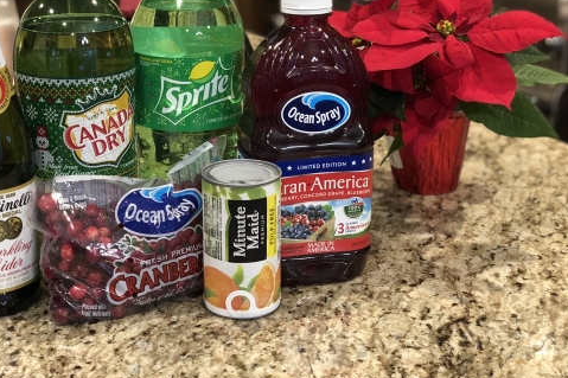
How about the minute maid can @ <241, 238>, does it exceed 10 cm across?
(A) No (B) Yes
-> A
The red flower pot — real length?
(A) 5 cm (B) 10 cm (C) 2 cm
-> B
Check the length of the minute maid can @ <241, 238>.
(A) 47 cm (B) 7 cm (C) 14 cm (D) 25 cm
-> C
